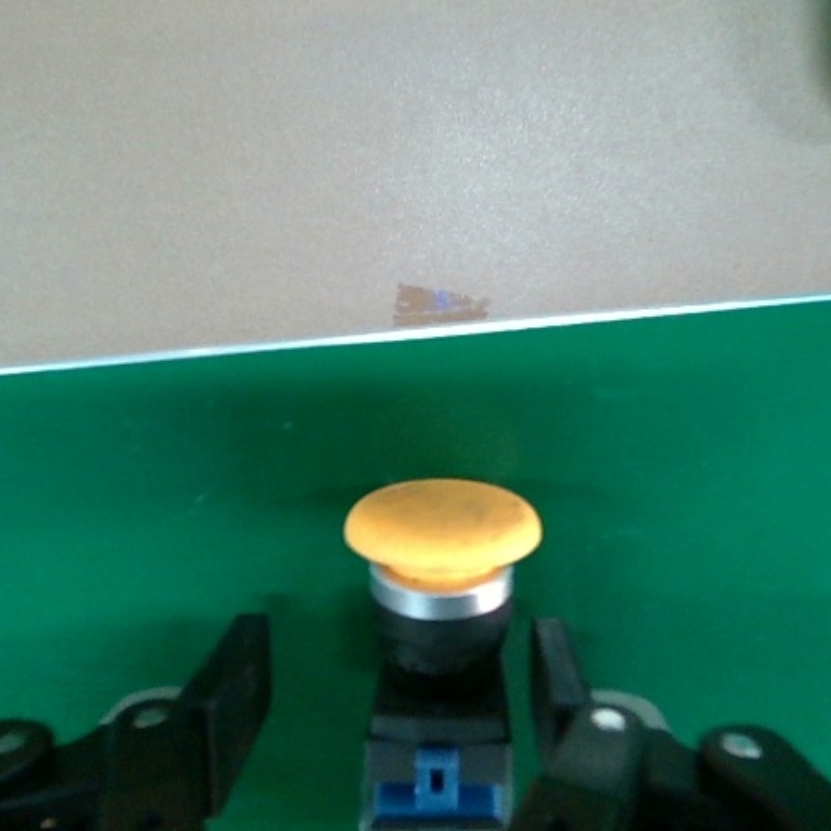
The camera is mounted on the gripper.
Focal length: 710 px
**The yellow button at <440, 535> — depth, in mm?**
135 mm

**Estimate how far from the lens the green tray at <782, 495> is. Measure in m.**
0.158 m

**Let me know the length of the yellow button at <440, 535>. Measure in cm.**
3.9 cm

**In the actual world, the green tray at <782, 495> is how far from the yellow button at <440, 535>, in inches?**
3.2 in

